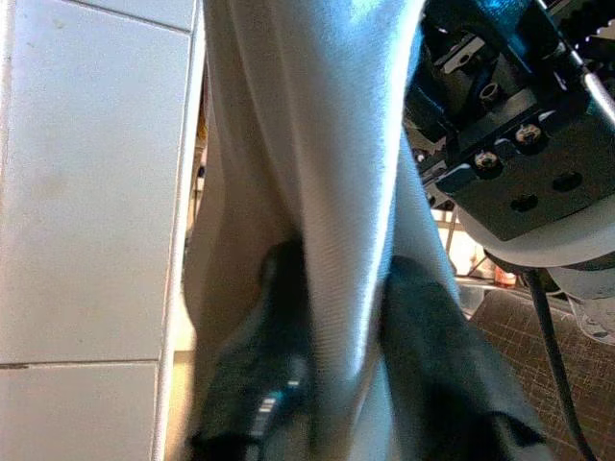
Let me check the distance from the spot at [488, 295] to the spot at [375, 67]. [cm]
Around 78 cm, point to point.

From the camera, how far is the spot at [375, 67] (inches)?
2 in from the camera.

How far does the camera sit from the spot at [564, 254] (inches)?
The spot at [564, 254] sits about 4 in away.

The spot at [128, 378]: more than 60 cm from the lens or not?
No.

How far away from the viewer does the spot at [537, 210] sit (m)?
Around 0.11 m.

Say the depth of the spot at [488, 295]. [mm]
I'd estimate 747 mm.

